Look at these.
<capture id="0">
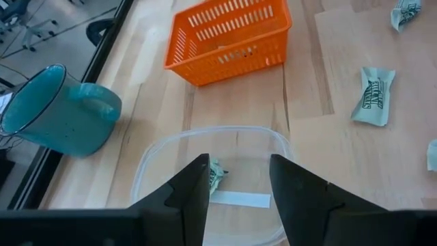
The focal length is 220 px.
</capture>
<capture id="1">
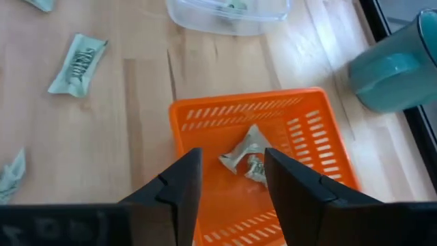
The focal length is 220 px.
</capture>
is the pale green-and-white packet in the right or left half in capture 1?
left

